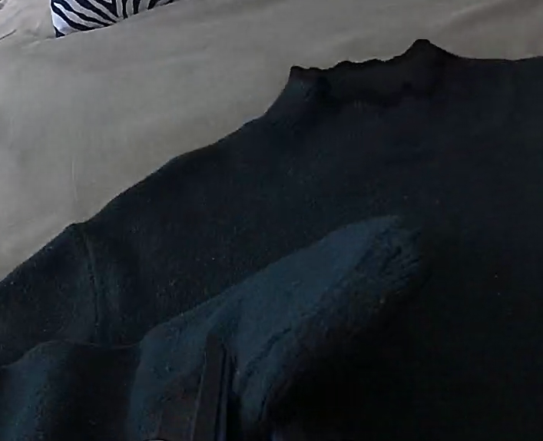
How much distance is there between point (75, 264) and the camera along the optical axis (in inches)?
8.46

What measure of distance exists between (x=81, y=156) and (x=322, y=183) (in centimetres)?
17.4

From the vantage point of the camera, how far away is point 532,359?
0.461ft

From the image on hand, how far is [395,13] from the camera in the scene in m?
0.39

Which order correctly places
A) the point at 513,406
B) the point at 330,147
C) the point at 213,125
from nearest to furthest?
the point at 513,406, the point at 330,147, the point at 213,125

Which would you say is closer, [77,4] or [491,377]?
[491,377]

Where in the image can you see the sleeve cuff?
(349,260)

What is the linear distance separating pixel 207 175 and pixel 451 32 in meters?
0.24

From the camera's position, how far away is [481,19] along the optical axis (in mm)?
354

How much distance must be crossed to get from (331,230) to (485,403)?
0.10 m

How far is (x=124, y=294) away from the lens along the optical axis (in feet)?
0.64

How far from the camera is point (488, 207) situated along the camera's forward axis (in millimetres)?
196

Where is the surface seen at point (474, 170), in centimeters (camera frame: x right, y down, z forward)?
(10.0, -2.5, 21.6)

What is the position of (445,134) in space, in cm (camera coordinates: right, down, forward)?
(9.4, -4.7, 23.9)

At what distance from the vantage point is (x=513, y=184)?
0.20m

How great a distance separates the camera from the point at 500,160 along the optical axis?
0.716ft

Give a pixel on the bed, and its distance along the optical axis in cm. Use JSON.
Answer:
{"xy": [57, 139], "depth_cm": 33.1}

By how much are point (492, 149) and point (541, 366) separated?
0.409 ft

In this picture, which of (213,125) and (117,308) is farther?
(213,125)
